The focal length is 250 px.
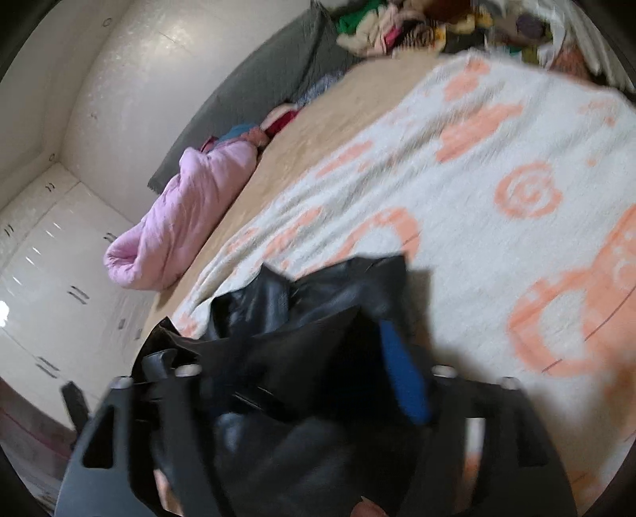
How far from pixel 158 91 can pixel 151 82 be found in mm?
134

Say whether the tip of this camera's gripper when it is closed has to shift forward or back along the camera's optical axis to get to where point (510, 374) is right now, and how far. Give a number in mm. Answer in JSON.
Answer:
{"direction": "back", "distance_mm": 33}

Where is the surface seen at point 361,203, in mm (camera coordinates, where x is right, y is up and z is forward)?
(58, 74, 300)

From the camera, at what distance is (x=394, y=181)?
0.905 ft

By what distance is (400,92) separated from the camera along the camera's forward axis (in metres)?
0.454

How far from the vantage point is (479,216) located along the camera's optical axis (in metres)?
0.170

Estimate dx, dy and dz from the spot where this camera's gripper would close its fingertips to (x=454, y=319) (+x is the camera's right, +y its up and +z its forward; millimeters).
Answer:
(95, -4, 18)

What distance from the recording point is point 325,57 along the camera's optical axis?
1260 millimetres

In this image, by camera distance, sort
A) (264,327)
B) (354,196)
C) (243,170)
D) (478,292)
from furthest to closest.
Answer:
1. (243,170)
2. (354,196)
3. (264,327)
4. (478,292)

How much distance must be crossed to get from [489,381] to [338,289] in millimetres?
146

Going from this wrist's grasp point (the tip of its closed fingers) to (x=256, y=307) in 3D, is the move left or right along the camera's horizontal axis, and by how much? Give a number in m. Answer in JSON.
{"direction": "left", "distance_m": 0.074}

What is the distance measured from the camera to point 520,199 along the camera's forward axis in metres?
0.143

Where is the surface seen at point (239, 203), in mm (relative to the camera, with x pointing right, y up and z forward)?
(-291, 224, 883)

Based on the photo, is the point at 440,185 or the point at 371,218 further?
the point at 371,218

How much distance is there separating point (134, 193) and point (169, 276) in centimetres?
186.0

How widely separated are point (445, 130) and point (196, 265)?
88.6 centimetres

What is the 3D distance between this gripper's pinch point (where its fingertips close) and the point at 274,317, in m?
0.137

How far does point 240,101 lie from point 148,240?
1.299 m

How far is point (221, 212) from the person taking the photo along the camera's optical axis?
96.8cm

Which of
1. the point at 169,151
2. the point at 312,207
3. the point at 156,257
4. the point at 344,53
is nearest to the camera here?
the point at 312,207

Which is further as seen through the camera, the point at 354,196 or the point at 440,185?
the point at 354,196

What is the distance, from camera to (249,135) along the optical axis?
1203 millimetres

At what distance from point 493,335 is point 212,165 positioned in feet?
3.631

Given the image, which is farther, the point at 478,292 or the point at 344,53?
the point at 344,53

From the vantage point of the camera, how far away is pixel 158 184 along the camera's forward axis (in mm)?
1904

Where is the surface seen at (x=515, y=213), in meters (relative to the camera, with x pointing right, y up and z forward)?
(0.159, 0.039, 0.144)

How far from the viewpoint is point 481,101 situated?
8.99 inches
